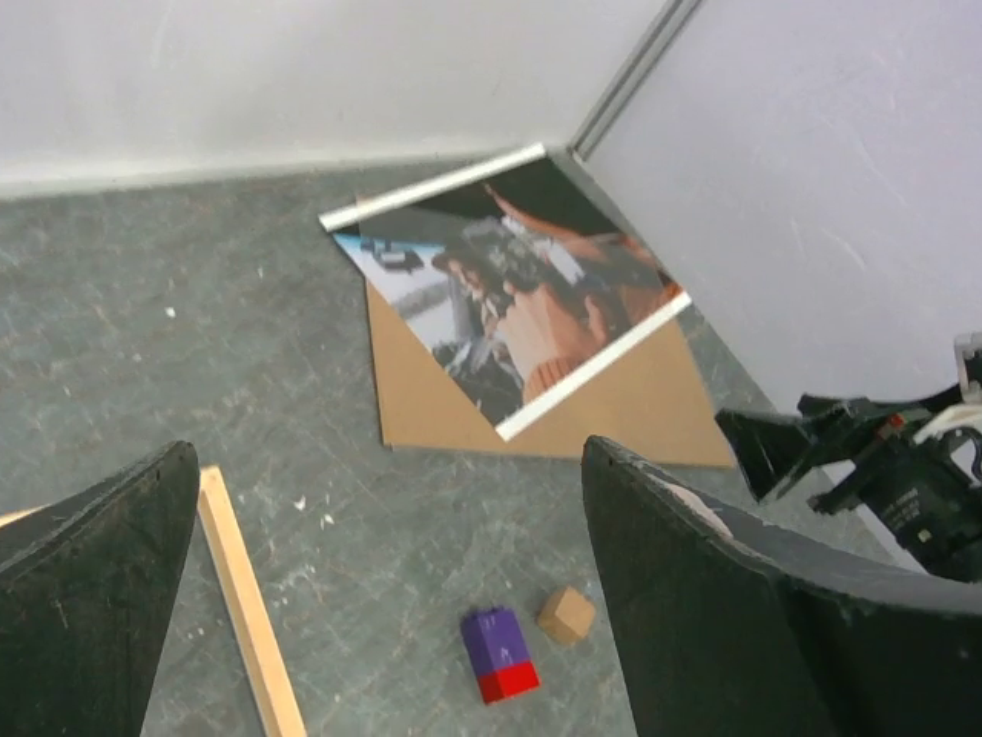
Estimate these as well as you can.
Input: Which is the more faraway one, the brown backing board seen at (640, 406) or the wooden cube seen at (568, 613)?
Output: The brown backing board.
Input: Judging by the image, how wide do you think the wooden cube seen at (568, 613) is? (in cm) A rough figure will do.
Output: Around 4 cm.
